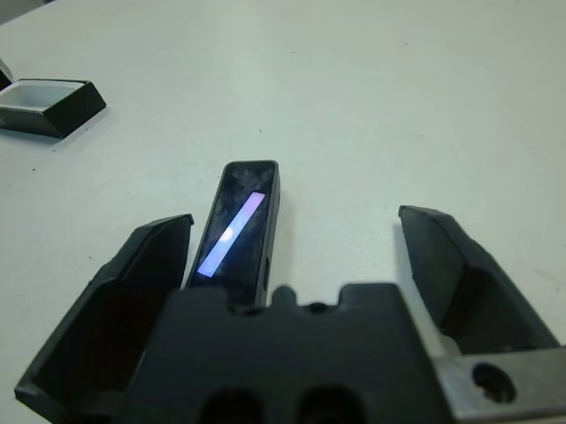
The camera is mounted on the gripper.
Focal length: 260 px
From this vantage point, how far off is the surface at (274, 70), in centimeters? About 22.4 centimeters.
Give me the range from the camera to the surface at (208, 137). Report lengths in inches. Somewhere near 7.1 inches.
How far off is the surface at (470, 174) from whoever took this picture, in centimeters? Roughly 13.2 centimeters from the viewpoint.
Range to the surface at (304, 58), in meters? That's 0.230 meters.
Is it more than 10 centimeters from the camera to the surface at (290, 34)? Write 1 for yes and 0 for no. 1
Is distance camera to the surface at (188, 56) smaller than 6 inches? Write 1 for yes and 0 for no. 0
